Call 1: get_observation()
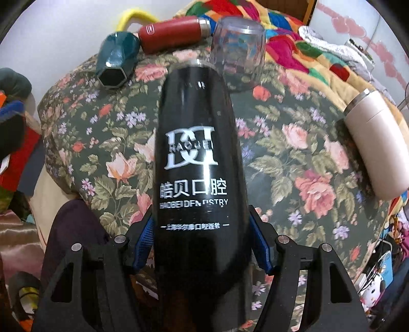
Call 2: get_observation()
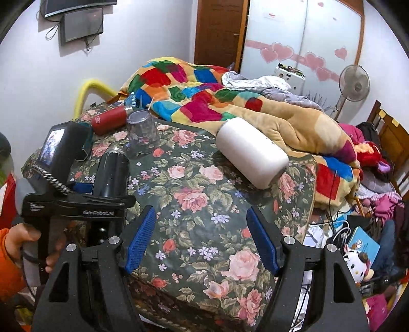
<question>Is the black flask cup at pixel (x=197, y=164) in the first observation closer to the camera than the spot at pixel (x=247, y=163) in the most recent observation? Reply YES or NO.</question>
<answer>YES</answer>
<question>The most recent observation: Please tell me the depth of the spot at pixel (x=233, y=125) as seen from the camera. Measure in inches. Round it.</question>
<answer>11 inches</answer>
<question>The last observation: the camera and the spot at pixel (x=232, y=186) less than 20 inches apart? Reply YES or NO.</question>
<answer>YES</answer>
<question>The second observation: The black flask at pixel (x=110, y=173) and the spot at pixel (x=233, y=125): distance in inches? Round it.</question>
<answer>9 inches</answer>
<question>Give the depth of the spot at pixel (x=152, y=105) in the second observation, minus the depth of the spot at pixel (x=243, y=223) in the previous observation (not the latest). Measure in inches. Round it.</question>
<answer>22 inches</answer>
